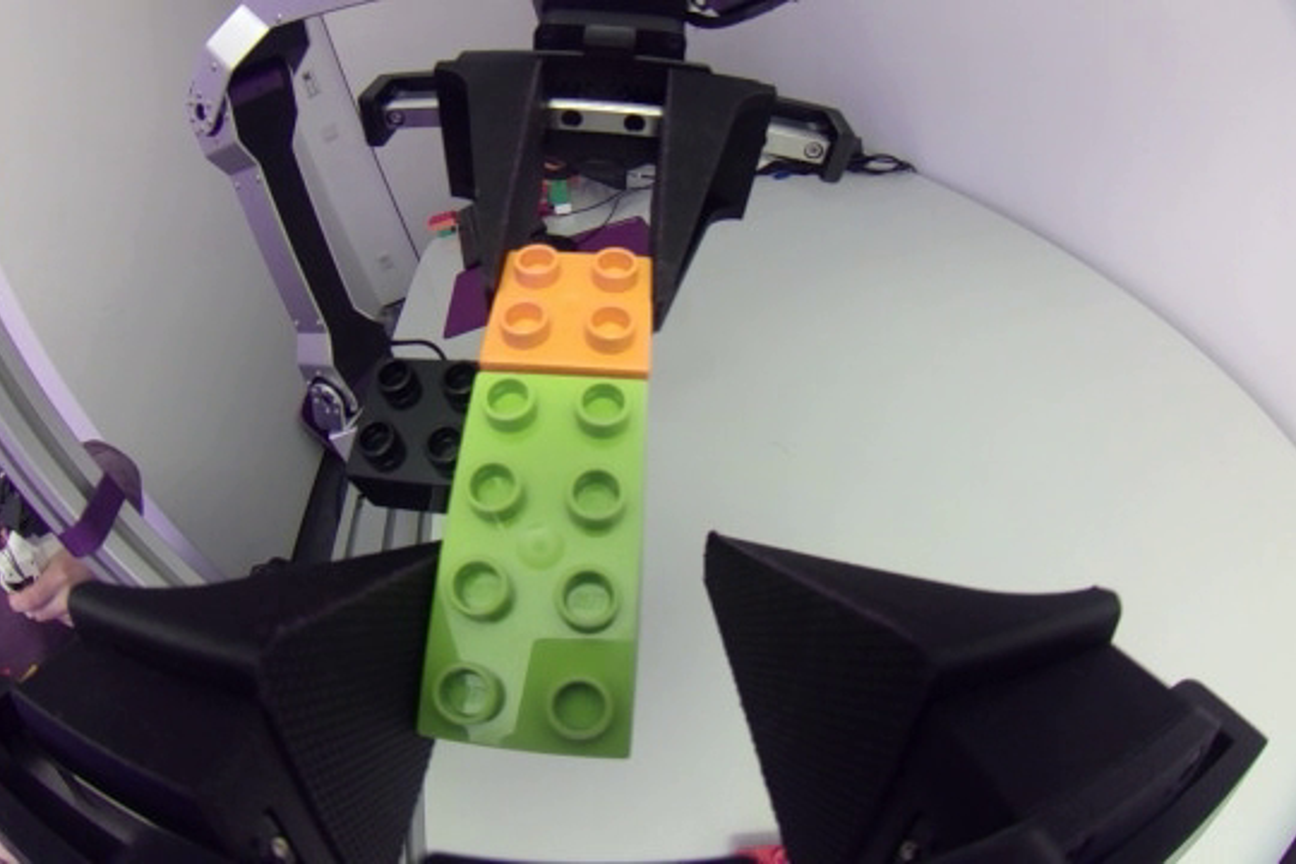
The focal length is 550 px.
Prompt: If the picture were flipped upside down, would the green brick seen at x=536, y=603 be below the orange brick seen at x=567, y=327?
Options: no | yes
Response: no

Prompt: Tearing strips off a print of this image starting at its bottom, which of the green brick seen at x=536, y=603 or the orange brick seen at x=567, y=327 is torn away first?
Options: the green brick | the orange brick
Response: the green brick

